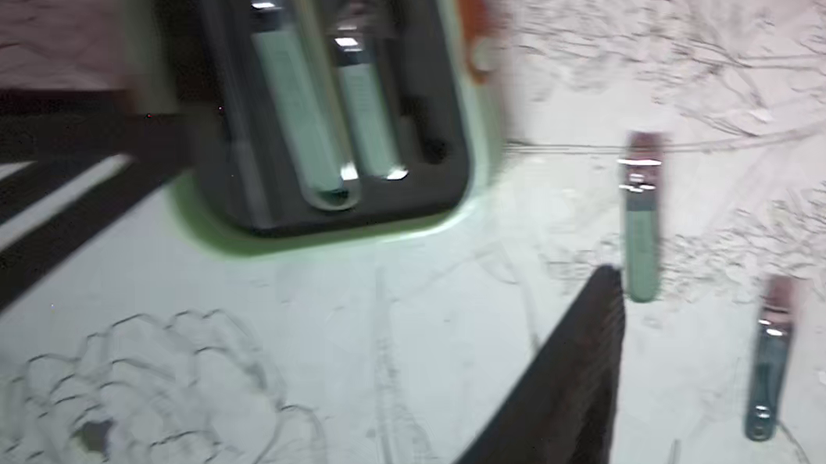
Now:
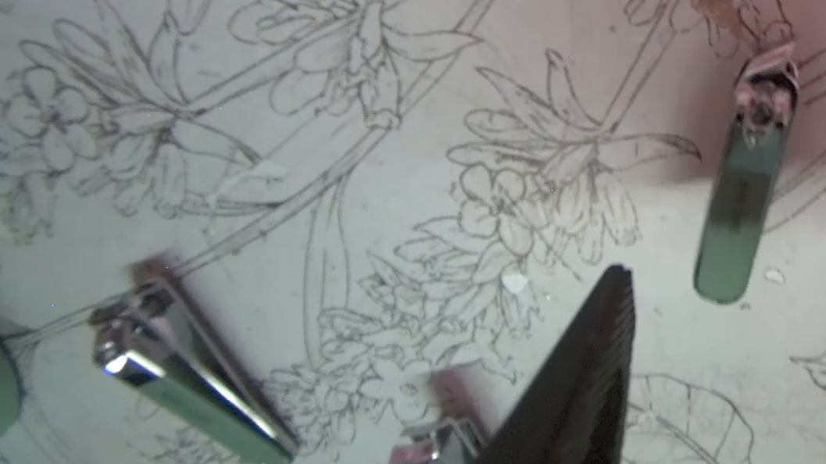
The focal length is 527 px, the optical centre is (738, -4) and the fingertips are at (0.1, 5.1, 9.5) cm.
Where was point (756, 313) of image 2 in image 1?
out of view
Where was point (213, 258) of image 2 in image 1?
[690, 150]
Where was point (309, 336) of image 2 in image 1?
[715, 221]
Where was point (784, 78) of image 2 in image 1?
out of view
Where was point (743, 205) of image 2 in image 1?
out of view
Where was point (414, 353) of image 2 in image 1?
[773, 259]
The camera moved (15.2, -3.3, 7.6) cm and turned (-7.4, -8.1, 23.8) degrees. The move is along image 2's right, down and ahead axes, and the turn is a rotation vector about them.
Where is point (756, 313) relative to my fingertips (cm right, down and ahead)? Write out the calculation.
Same point in image 1: out of view, so can't triangulate
Depth ≈ 12.1 cm
Right of the camera ≈ 0.4 cm
Down from the camera ≈ 6.8 cm
From the fingertips = (right, down, depth) - fingertips = (0.4, 6.8, 12.1) - (0.1, 5.1, 9.5) = (0.3, 1.7, 2.6) cm
Is that point where the fingertips would close? no
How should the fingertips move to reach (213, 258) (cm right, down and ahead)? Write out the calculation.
Same point in image 1: (690, 150)
Lens distortion: small
With the camera's turn undone = (690, 150) rotated by (7.4, 8.1, -23.8) degrees = (814, 72)
Shift in x = 814 - 213 = 601 px
Pixels from centre = 814 - 738 = 76 px
Depth = (focal length * move right - pixels from centre * move ahead) / shift = (527 * 15.2 - 76 * 7.6) / 601 = (8010.4 - 577.6) / 601 = 7432.8 / 601 = 12.4 cm
Right of the camera ≈ -12.4 cm
Down from the camera ≈ 5.8 cm
From the fingertips = (right, down, depth) - fingertips = (-12.4, 5.8, 12.4) - (0.1, 5.1, 9.5) = (-12.5, 0.7, 2.9) cm
Is that point where the fingertips would close? no
